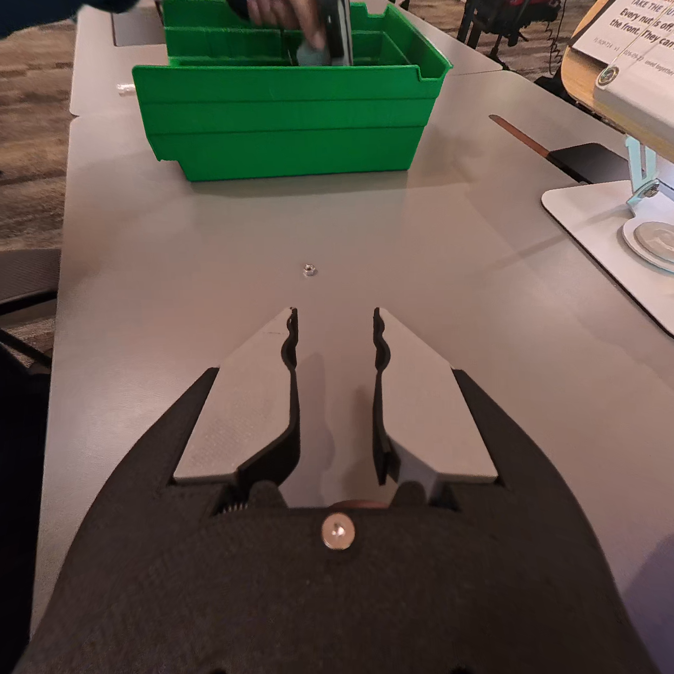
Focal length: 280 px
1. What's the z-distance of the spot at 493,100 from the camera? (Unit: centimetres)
Roughly 48.0 centimeters.
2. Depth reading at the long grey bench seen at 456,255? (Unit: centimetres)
The camera is 28.3 centimeters from the long grey bench seen at 456,255.
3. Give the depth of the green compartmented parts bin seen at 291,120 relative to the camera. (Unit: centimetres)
It's 27.9 centimeters away.
